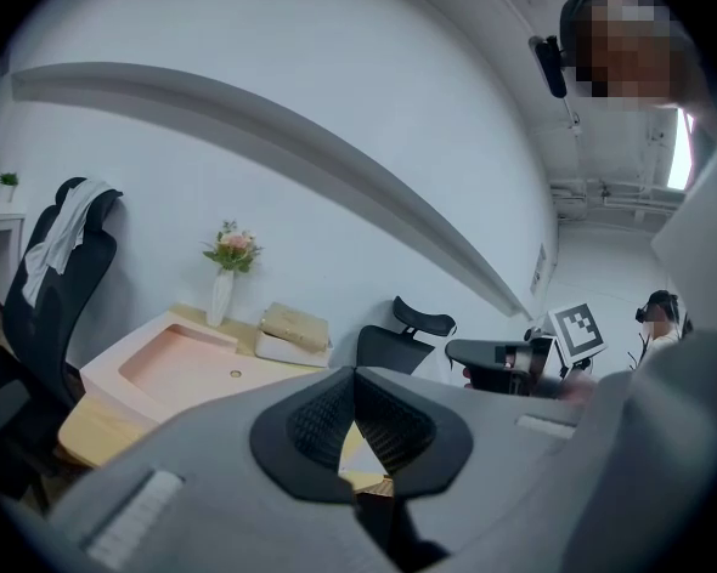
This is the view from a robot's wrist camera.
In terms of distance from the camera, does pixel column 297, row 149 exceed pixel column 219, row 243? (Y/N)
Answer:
Y
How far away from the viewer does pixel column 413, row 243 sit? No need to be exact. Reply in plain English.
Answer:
Close to 0.94 meters.
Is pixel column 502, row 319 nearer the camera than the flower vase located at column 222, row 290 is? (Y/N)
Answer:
N
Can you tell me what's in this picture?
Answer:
A gripper's wide-angle view shows a white-walled room with a pink sink-like basin, a vase of flowers and a box on a wooden table, black office chairs, and people off to the right.
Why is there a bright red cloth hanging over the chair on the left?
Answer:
The cloth draped over that chair is white or pale grey, not red.
